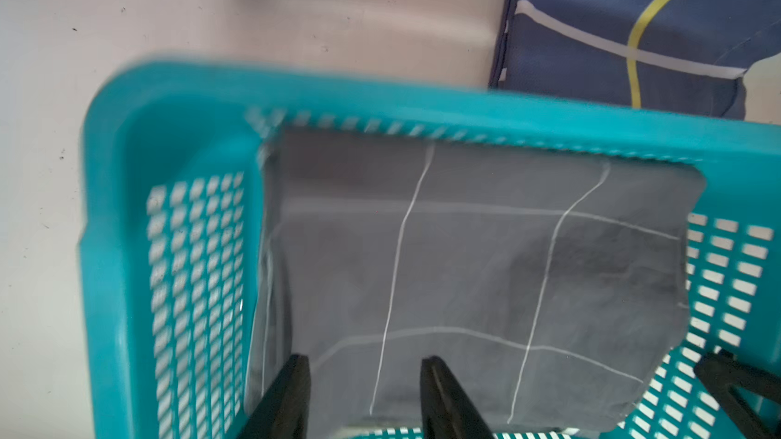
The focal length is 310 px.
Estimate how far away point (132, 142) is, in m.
0.109
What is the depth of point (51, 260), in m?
0.212
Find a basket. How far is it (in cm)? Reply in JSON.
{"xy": [170, 281], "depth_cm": 13.7}
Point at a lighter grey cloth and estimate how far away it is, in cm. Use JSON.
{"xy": [521, 250], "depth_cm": 17.1}
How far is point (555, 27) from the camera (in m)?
0.221
